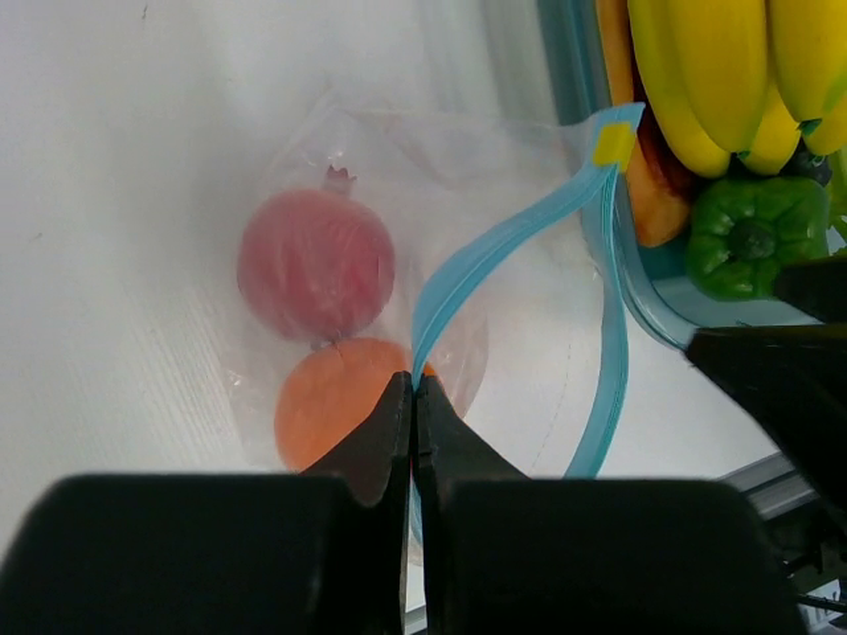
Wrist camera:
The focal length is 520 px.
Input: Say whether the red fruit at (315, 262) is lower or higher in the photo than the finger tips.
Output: The red fruit at (315, 262) is higher in the photo.
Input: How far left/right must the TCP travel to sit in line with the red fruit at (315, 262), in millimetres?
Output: For the red fruit at (315, 262): 60 mm left.
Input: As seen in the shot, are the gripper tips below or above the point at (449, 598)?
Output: In the shot, the gripper tips are above the point at (449, 598).
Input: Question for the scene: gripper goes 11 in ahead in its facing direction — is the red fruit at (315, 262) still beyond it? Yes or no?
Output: No
